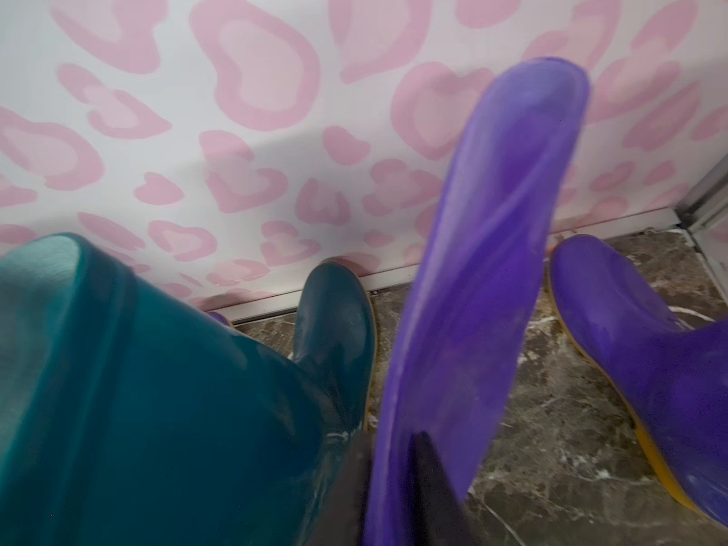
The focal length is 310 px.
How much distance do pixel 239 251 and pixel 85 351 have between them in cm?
25.4

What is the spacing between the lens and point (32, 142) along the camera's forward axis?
21.9cm

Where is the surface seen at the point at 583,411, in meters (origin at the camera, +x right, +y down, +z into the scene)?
(0.211, 0.124, 0.276)

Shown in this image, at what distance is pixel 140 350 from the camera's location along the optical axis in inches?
4.27

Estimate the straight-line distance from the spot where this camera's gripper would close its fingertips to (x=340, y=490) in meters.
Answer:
0.034

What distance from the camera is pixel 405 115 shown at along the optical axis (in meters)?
0.219

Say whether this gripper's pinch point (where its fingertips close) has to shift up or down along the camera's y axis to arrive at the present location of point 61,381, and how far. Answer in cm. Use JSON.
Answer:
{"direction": "up", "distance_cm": 2.4}

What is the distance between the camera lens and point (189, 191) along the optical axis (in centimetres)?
26.4

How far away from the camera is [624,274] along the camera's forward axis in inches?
10.59

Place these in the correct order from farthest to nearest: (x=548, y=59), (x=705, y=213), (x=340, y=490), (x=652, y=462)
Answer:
(x=705, y=213) > (x=652, y=462) > (x=548, y=59) > (x=340, y=490)

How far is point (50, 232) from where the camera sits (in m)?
0.291

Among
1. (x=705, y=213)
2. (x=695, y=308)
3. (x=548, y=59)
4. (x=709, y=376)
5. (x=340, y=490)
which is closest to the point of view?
(x=340, y=490)

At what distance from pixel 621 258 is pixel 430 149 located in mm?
220

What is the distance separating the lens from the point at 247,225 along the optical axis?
0.307 m

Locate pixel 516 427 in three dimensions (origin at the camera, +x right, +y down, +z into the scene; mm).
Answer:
(150, 140, 286)

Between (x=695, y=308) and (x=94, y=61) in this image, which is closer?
(x=94, y=61)

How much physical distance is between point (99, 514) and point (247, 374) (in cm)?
7.3

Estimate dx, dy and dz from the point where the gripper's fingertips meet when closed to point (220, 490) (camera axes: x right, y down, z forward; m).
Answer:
(-0.066, 0.030, 0.033)

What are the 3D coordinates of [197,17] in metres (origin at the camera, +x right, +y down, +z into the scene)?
(-0.085, -0.123, 0.165)

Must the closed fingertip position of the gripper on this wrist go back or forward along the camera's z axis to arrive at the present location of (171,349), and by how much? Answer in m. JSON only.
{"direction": "forward", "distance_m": 0.025}

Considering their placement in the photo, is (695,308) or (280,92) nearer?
(280,92)

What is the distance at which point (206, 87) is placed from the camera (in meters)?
0.195

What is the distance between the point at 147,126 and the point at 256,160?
0.067 metres

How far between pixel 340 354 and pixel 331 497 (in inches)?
9.73

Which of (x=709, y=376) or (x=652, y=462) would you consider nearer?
(x=709, y=376)

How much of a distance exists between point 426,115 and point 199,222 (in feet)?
0.723

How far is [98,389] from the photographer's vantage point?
3.78 inches
